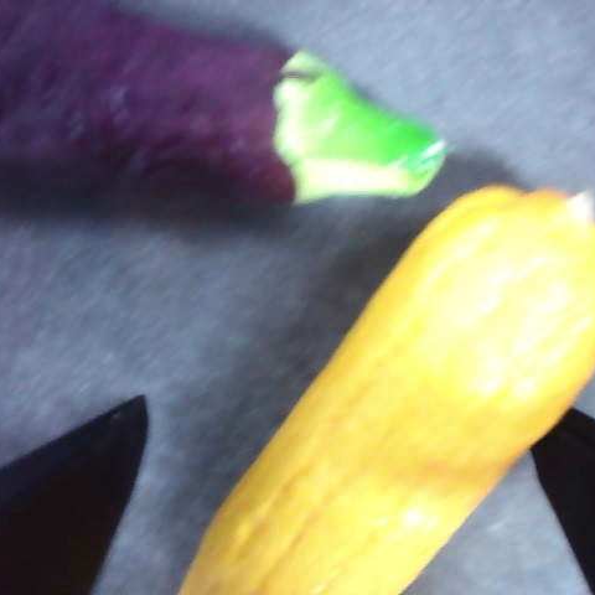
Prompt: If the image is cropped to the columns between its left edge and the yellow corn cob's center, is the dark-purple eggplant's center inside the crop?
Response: yes

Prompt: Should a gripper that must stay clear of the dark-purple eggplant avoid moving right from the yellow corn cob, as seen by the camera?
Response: no

